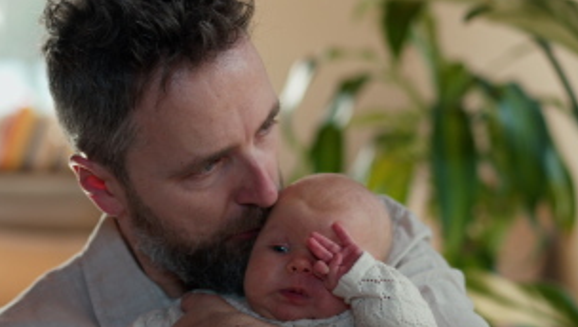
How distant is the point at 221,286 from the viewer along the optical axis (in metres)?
1.55

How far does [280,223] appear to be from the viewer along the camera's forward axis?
1.48 metres

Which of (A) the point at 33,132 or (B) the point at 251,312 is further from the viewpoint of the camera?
(A) the point at 33,132

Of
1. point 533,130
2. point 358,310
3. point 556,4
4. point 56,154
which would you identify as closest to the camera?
point 358,310

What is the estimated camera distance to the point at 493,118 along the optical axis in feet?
12.2

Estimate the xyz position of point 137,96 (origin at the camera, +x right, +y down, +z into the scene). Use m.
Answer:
(-0.17, -0.07, 1.46)

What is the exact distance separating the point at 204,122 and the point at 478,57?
400 cm

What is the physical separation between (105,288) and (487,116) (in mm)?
2321

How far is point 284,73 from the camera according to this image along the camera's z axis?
242 inches

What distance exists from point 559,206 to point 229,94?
7.49 ft

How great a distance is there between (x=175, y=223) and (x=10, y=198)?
346 cm

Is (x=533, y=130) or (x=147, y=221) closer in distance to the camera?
(x=147, y=221)

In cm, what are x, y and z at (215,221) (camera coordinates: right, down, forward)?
(-8, 7, 151)

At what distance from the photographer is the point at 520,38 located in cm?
472

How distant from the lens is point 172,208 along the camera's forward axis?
1.51 metres

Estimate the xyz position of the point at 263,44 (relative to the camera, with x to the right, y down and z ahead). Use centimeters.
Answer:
(-11, -51, 580)

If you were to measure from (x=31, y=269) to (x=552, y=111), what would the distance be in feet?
5.97

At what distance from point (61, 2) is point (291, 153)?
4.50 meters

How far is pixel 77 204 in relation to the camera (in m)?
4.76

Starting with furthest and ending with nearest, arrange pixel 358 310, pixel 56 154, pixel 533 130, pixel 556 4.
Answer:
pixel 56 154 → pixel 533 130 → pixel 556 4 → pixel 358 310

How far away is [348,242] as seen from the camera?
1.40 metres

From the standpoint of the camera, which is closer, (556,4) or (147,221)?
(147,221)

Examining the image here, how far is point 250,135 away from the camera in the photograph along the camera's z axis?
1.46 metres
